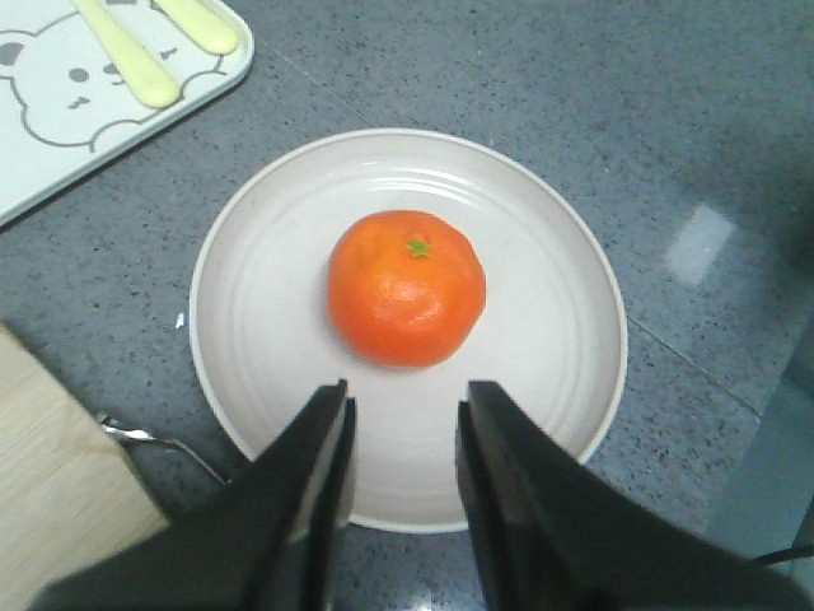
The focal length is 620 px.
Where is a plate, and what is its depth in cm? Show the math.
Position in the image: (253, 369)
Edge pixels: (223, 428), (583, 223)
Size in pixels = sqrt((583 - 223)**2 + (428 - 223)**2) = 414 px
Physical size ~ 19.7 cm
Depth = focal length * physical size / size in pixels = 620 * 19.7 / 414 = 29.5 cm
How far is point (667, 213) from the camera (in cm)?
36.5
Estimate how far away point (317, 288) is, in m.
0.308
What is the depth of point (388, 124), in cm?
36.6
